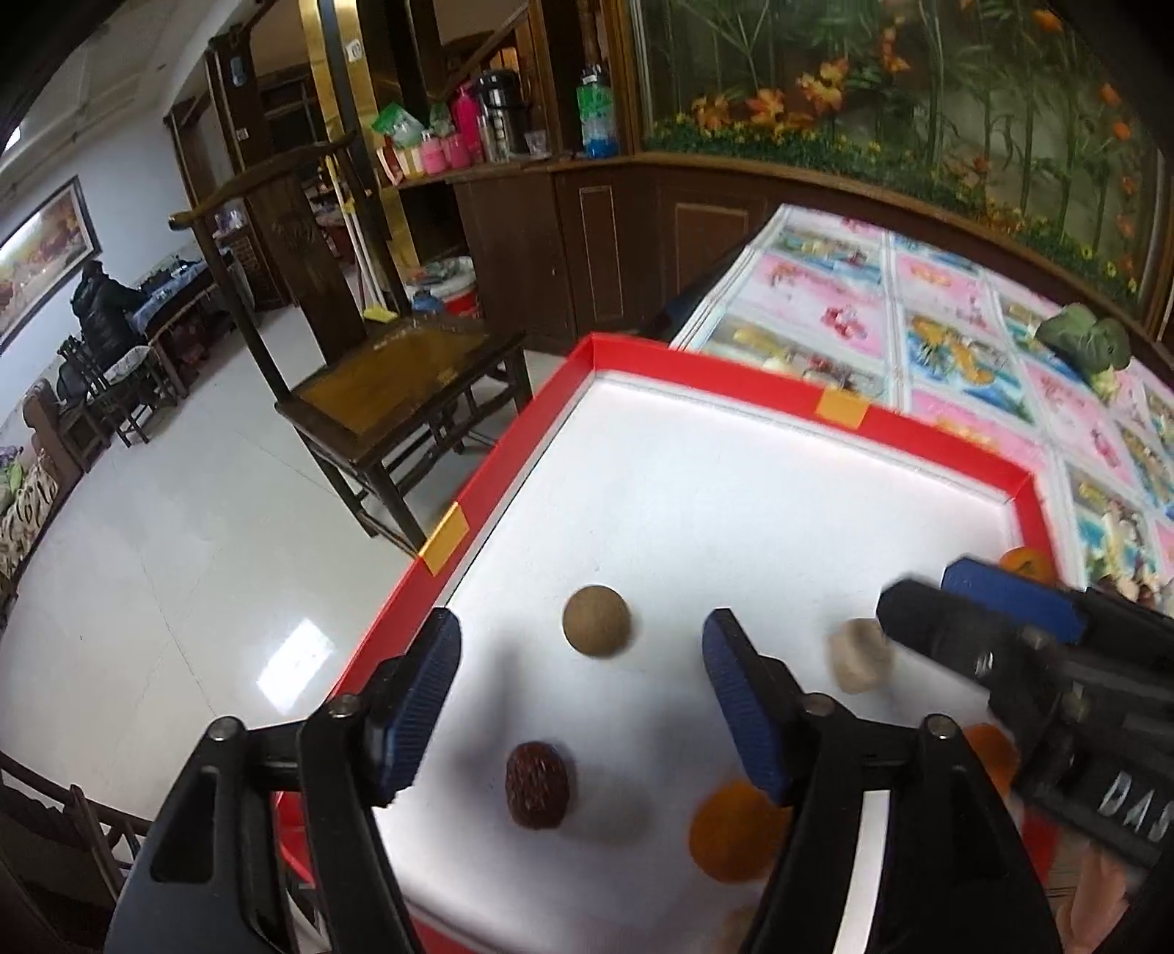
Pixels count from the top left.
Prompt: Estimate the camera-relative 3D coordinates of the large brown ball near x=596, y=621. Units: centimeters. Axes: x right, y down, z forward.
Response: [0.4, 3.8, 13.6]

